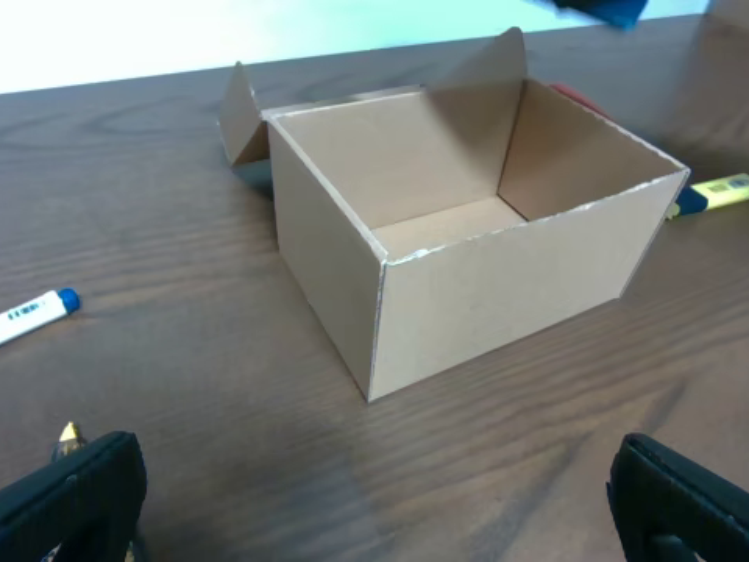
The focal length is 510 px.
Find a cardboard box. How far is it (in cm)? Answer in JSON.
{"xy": [472, 197], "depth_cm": 40.7}
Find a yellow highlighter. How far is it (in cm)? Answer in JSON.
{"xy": [715, 194], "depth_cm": 41.5}
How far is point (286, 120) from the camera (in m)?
0.30
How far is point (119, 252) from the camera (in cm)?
33.9
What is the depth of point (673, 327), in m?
0.32
